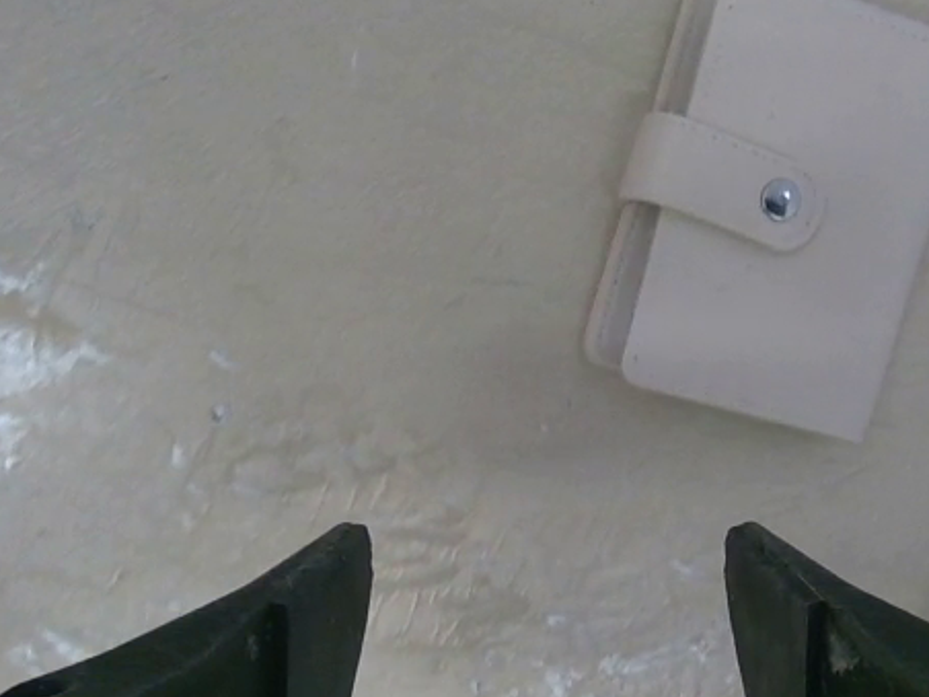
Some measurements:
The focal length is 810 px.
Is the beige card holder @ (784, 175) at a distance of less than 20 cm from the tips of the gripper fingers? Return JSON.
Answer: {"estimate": true}
